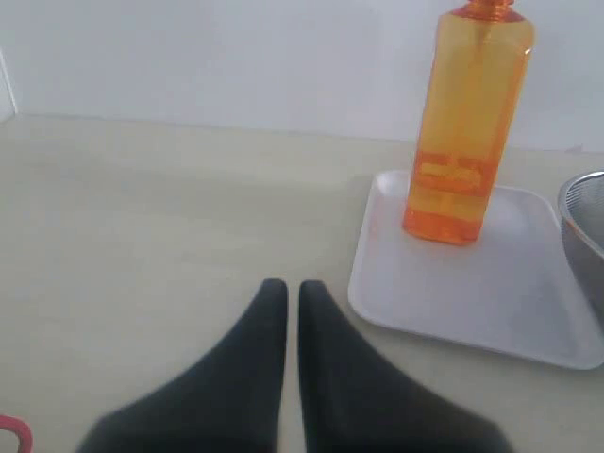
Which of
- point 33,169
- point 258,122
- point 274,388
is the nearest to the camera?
point 274,388

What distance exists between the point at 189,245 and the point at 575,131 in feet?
1.78

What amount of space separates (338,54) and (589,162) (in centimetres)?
37.6

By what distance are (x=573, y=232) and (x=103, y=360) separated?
36.8 centimetres

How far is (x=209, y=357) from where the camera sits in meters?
0.08

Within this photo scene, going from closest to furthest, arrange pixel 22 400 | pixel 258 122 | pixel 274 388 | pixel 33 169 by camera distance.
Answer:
pixel 274 388 → pixel 22 400 → pixel 33 169 → pixel 258 122

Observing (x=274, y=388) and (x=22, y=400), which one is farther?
(x=22, y=400)

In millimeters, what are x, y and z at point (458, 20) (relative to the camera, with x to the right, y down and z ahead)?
(117, -137, 347)

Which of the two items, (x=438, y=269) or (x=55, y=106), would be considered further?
(x=55, y=106)

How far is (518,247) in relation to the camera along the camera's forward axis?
1.530 ft

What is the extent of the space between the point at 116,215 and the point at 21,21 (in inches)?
12.77

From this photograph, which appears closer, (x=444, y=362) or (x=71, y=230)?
(x=444, y=362)

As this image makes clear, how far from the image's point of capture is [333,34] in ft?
1.92

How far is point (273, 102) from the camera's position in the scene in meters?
0.65

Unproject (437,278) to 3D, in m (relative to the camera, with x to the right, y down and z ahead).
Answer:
(0.123, 0.066, 0.418)

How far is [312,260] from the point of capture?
17.00 inches

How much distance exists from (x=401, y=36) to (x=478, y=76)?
253 millimetres

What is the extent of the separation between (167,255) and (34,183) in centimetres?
21.1

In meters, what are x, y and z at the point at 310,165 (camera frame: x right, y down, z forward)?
(0.013, -0.052, 0.597)

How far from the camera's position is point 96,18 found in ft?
1.95

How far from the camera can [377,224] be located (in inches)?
19.21

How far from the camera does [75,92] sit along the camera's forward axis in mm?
653

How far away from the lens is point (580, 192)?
424 millimetres
